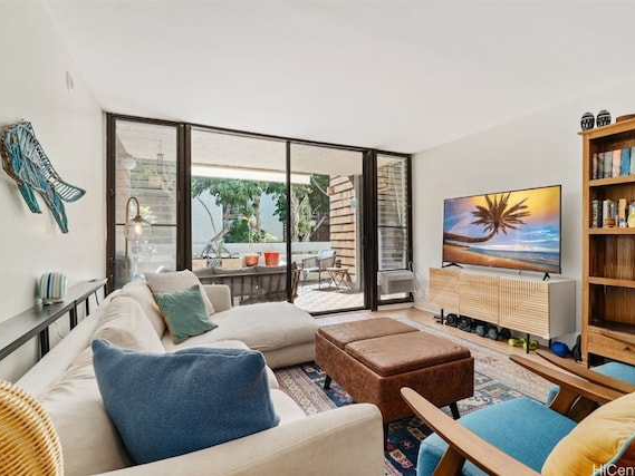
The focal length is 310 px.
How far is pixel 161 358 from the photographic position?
86 cm

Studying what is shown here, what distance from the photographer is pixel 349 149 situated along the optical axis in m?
4.71

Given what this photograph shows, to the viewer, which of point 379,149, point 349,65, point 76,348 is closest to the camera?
point 76,348

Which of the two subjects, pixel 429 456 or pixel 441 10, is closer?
pixel 429 456

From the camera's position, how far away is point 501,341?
11.0 feet

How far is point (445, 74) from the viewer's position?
252cm

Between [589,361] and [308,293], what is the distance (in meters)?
3.92

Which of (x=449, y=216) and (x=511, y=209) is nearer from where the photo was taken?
(x=511, y=209)

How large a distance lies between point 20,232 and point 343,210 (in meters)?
4.41

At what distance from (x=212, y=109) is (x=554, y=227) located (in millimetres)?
3594

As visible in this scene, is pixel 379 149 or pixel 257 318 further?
pixel 379 149

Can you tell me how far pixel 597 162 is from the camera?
2.58 m

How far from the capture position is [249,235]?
462 cm

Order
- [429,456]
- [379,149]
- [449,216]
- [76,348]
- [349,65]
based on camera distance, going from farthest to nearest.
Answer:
[379,149] > [449,216] > [349,65] > [76,348] > [429,456]

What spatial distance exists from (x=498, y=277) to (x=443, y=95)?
1966 millimetres

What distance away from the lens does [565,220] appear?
303 centimetres

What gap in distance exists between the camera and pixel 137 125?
11.8 feet

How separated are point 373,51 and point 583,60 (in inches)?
63.8

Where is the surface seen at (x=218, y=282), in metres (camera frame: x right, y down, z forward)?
(-1.24, 0.56, 3.94)

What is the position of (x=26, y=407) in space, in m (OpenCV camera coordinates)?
(-0.44, 0.26, 0.49)

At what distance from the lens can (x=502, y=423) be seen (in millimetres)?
1158

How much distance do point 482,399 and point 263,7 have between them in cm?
288

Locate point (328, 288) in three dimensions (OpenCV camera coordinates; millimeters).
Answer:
(219, 955, 5930)
